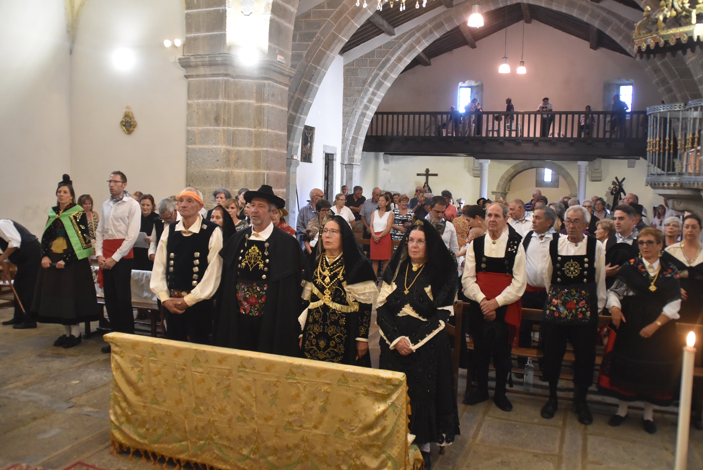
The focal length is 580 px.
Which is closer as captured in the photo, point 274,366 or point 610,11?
point 274,366

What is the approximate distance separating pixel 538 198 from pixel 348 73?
7.66m

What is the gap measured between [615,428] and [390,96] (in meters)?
18.5

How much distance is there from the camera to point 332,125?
46.4 feet

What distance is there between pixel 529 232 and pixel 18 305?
5.14 meters

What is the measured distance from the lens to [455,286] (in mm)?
3240

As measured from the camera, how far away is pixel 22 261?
586 centimetres

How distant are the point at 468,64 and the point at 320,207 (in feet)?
51.5

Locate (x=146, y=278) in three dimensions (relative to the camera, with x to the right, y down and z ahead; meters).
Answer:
(-1.92, 0.40, 5.42)

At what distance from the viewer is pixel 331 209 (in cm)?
721

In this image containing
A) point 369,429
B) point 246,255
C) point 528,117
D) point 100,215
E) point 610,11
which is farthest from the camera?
point 528,117

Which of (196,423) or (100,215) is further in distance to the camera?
(100,215)

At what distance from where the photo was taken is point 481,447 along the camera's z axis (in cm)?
342

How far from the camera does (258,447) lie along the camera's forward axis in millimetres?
2959

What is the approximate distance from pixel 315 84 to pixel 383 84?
191 inches

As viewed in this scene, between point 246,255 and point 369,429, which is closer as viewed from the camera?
point 369,429

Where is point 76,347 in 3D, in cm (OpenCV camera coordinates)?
(-252, 103, 529)

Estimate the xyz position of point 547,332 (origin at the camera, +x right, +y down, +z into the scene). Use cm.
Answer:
(135, 67, 398)

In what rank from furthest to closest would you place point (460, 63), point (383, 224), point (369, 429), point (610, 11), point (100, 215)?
1. point (460, 63)
2. point (610, 11)
3. point (383, 224)
4. point (100, 215)
5. point (369, 429)

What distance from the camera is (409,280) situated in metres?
3.31

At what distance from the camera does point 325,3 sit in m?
10.3

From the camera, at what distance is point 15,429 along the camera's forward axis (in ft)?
11.7

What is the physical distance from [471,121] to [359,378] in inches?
621
